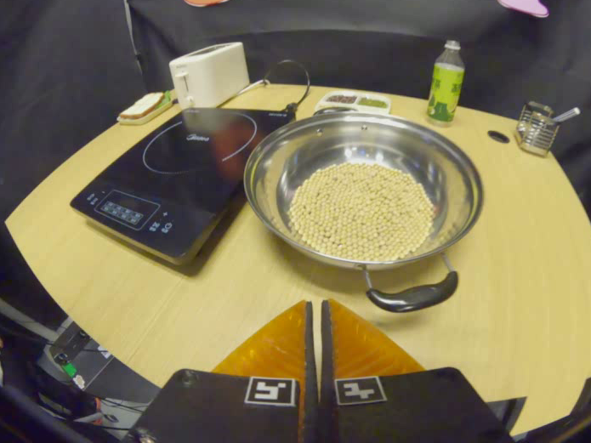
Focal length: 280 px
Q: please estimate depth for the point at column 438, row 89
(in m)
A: 0.435 m
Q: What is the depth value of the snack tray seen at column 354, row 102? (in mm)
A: 569 mm
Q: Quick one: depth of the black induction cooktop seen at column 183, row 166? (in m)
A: 0.356 m
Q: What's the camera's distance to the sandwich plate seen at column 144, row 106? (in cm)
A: 59.6 cm
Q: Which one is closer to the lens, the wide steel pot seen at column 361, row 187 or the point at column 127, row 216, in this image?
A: The point at column 127, row 216
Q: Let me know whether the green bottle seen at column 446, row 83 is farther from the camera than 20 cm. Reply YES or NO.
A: YES
